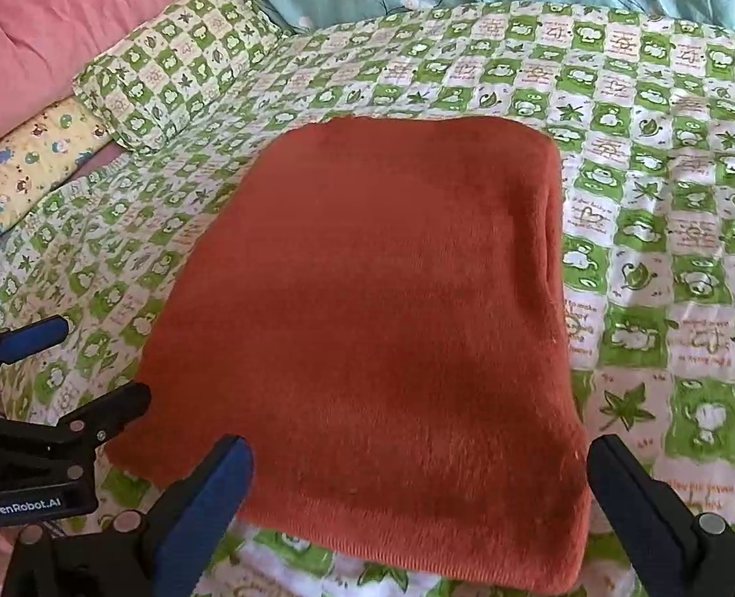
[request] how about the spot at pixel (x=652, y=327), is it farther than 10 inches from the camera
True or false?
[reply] false
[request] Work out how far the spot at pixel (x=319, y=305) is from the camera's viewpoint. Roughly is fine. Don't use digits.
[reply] seven inches
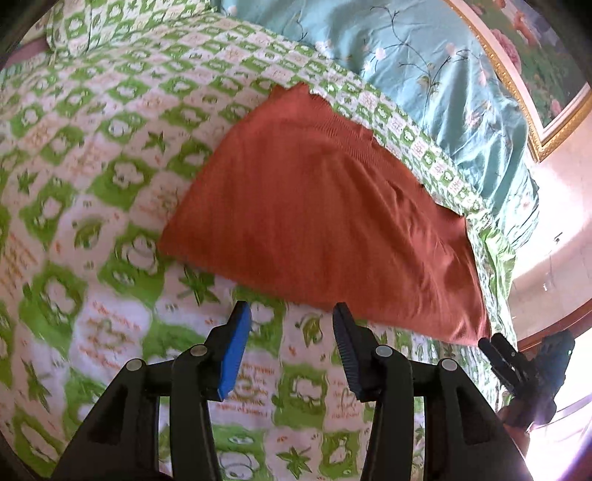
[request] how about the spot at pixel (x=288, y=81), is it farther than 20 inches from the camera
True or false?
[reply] false
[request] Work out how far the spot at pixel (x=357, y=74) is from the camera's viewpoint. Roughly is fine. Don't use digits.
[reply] fifteen inches
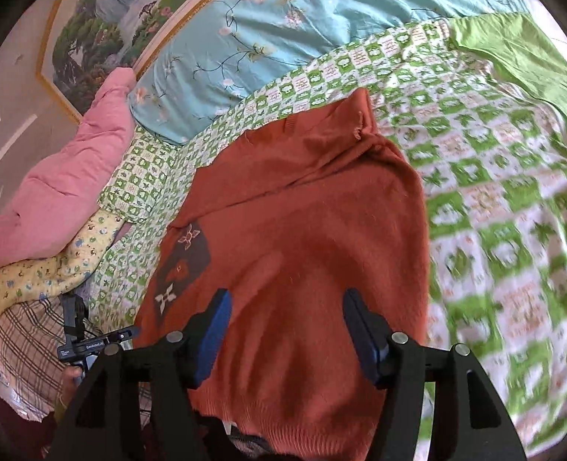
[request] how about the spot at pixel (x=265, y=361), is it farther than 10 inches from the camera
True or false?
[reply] false
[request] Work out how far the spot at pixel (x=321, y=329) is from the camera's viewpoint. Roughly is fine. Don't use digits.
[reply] seven inches
